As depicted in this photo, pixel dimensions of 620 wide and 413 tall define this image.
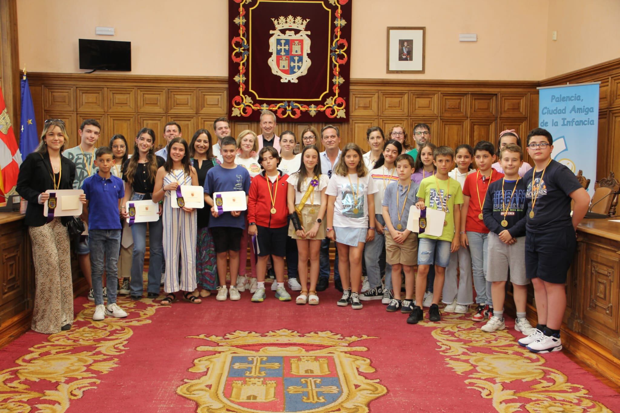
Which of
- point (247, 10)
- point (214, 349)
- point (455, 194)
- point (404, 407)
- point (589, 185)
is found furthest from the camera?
point (247, 10)

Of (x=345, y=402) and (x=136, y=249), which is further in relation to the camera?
(x=136, y=249)

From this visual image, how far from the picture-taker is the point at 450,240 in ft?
13.9

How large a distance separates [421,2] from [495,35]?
121 centimetres

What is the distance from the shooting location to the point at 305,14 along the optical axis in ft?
26.5

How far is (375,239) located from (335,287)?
769 millimetres

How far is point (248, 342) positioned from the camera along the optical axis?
365 cm

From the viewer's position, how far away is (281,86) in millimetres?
8148

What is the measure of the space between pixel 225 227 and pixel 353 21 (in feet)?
15.5

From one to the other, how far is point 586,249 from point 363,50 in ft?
17.8

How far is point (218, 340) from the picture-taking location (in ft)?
12.1

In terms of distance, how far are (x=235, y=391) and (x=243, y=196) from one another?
2117 millimetres

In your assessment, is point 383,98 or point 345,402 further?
point 383,98

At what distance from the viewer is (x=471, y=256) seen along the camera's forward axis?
14.1 feet

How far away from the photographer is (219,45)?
816 centimetres

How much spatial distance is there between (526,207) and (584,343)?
96cm

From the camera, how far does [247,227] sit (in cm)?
507

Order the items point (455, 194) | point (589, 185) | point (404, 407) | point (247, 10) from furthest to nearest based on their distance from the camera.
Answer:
1. point (247, 10)
2. point (589, 185)
3. point (455, 194)
4. point (404, 407)

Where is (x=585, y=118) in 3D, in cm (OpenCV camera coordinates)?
(339, -108, 675)

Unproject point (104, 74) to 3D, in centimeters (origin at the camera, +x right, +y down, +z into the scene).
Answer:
(-302, -194, 805)

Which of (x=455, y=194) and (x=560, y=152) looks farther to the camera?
(x=560, y=152)

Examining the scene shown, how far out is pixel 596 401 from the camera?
2.78 meters

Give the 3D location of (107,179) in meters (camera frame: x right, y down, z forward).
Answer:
(-1.58, -0.21, 4.26)
